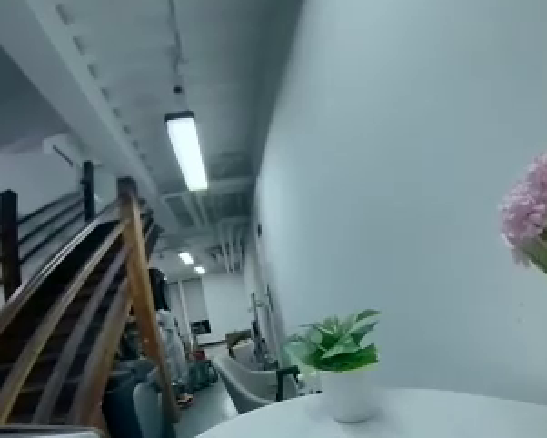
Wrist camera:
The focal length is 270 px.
The distance between the lens and the point at 537,398 is 0.27 m.
The range offset of the point at 417,215 beyond the point at 540,358 is 0.34 m.
Straight-line distance, the point at 115,95 to the point at 537,398: 2.75 m.
Comparing how far the point at 246,191 and the point at 173,120 are from the camera, the nearer is the point at 173,120.
The camera is separated from the point at 115,95 by 2.08 m.
In the real scene, the point at 417,215 and the point at 82,99 are separated by 2.09 m, point to point.
In this image, the depth of the point at 82,99 is roughly 1.72 m.
